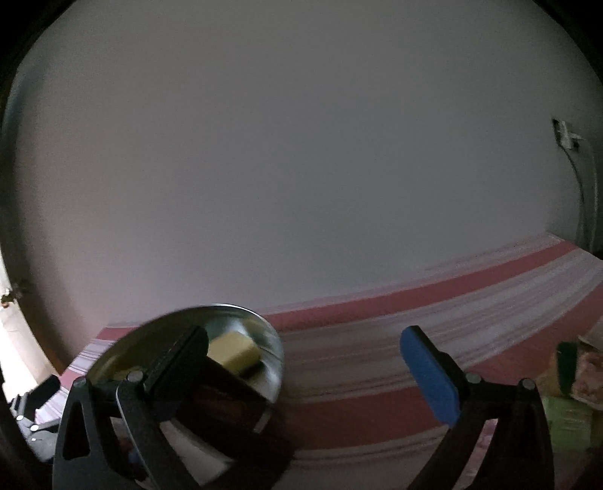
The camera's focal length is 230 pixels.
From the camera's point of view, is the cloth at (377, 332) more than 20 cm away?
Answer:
yes
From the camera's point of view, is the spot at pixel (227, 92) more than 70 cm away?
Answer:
no
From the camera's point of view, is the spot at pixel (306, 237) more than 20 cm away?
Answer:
yes
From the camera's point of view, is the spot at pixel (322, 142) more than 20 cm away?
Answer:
yes
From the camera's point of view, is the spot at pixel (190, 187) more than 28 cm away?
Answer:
yes
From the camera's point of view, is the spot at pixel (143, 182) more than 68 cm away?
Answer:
no
